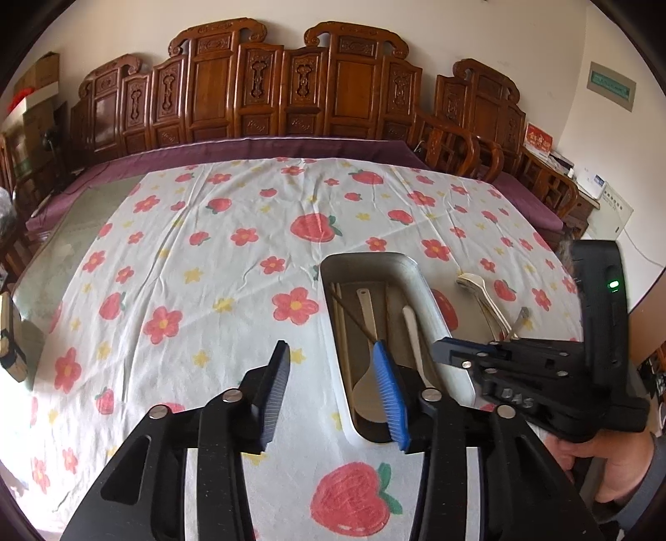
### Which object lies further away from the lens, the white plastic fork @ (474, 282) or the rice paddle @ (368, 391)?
Probably the white plastic fork.

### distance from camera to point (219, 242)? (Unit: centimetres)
The depth is 36.8 centimetres.

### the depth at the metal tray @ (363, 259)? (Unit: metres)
Looks like 0.306 metres.

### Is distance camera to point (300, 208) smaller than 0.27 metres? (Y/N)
N.

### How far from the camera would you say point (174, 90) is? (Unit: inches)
Depth: 32.2 inches.

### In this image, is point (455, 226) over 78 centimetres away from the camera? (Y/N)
N.

